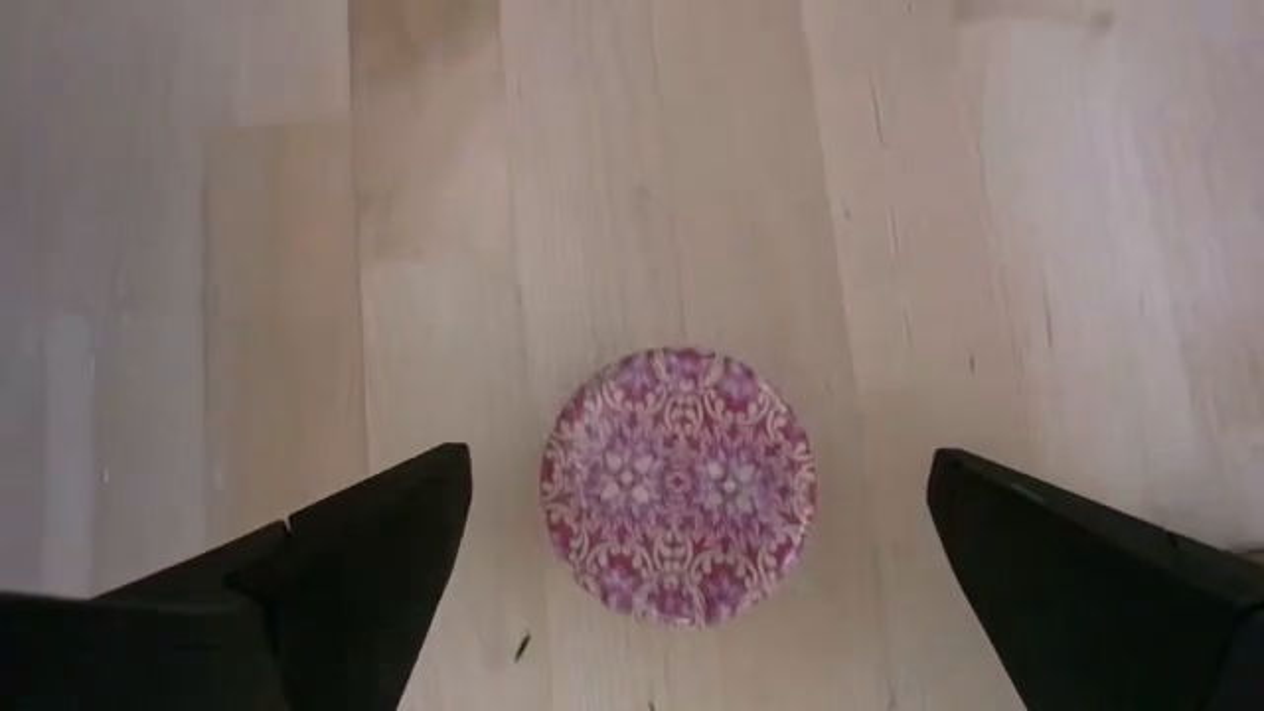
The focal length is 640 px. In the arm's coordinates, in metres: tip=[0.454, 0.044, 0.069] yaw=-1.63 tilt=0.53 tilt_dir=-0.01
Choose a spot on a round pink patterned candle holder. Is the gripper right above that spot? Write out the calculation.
Round pink patterned candle holder: at (678, 471)
Going straight down, the gripper lands at: (687, 474)
Error right in the picture ≈ -0.002 m
Error up in the picture ≈ 0.001 m
Picture right, in the arm's axes = (cos(yaw), sin(yaw)) = (cos(-1.63), sin(-1.63)) = (-0.059, -0.998)
Picture up, in the arm's axes = (-sin(yaw), cos(yaw)) = (0.998, -0.059)
Move = error right * picture right + error up * picture up = -0.002 * (-0.059, -0.998) + 0.001 * (0.998, -0.059) = (0.001, 0.002) m
Target = tip + move = (0.454, 0.044) + (0.001, 0.002) = (0.455, 0.046) m
Distance to move = sqrt(0.001^2 + 0.002^2) = 0.002 m
Lined up (within 0.02 m)? 0.002 < 0.02, so yes
